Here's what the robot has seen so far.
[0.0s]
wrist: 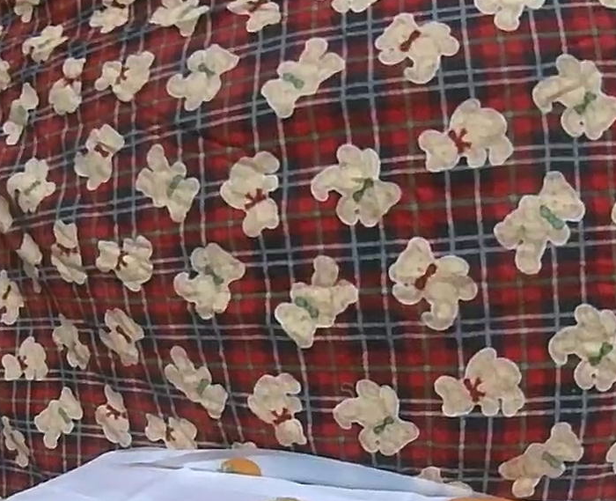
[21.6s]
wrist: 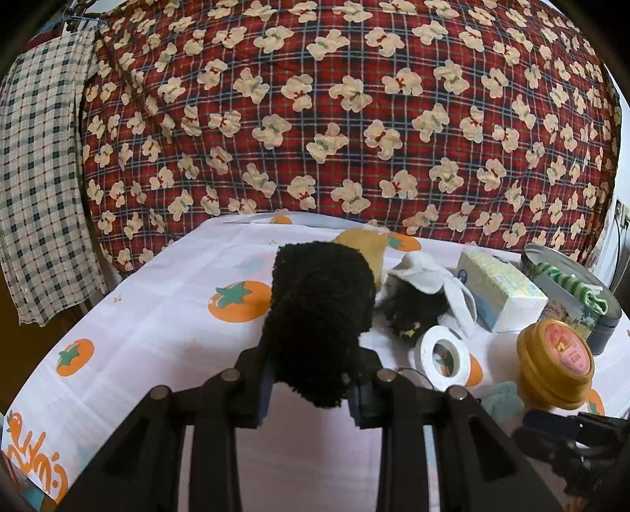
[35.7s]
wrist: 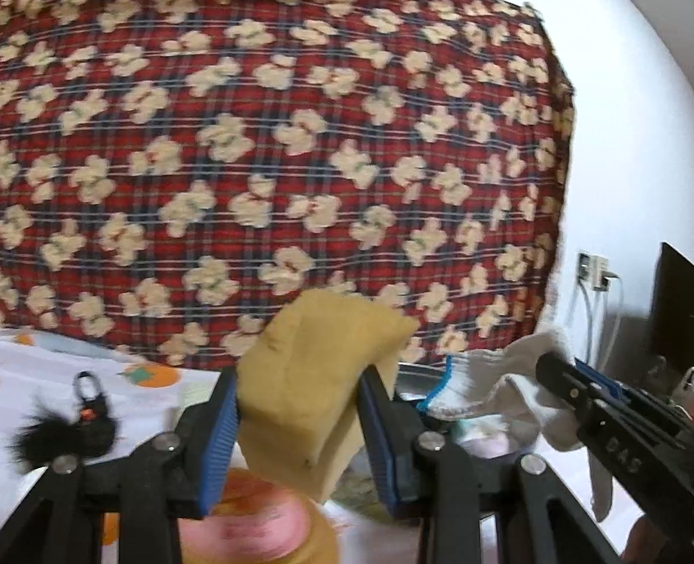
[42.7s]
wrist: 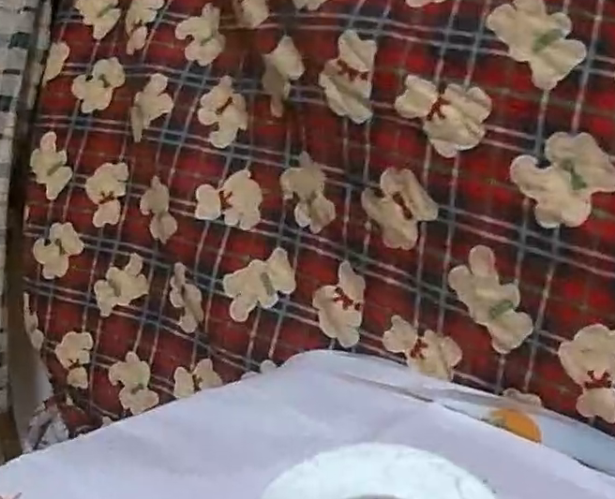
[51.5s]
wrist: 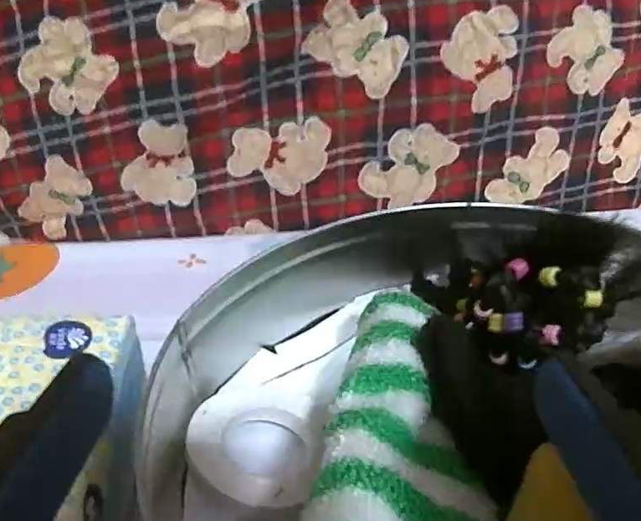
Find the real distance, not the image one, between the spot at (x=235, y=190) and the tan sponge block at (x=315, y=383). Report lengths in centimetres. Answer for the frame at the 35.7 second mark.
approximately 42.5 cm
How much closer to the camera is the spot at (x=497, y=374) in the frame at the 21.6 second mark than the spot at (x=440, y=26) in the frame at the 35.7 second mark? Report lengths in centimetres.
36.8 cm
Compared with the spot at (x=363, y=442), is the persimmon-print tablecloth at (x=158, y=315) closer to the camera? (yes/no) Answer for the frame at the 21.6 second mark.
no
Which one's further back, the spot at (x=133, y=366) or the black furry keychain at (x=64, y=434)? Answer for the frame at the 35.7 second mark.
the spot at (x=133, y=366)
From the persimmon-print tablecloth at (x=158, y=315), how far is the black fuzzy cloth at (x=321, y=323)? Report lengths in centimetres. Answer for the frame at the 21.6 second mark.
approximately 24.2 cm
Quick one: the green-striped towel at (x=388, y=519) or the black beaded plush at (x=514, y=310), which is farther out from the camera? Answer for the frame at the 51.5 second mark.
the black beaded plush
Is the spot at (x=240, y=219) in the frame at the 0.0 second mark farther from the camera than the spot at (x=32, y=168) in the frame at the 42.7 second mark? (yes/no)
no
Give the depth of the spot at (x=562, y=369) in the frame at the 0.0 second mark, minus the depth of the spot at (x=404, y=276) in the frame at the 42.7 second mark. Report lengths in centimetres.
-7.3 cm
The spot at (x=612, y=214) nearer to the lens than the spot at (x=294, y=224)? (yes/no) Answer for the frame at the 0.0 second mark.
yes
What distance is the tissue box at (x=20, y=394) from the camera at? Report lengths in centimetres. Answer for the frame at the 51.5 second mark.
approximately 16.7 cm
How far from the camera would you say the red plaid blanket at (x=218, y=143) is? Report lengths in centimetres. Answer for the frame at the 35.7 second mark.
approximately 44.7 cm
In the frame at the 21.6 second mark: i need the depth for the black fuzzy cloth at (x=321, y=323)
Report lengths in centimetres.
approximately 8.5 cm
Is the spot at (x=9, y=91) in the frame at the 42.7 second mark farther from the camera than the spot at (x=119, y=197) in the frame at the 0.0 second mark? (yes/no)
yes
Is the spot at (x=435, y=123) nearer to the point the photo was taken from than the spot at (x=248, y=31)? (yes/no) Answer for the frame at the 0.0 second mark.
yes
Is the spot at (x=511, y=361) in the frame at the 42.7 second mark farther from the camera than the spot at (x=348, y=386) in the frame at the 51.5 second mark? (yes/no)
yes
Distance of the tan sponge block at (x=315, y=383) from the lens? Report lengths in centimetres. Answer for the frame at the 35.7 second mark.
approximately 10.2 cm
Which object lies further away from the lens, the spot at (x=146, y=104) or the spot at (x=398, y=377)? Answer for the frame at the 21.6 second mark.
the spot at (x=146, y=104)
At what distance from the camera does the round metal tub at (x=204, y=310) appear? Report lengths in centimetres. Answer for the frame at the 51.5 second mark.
approximately 20.5 cm
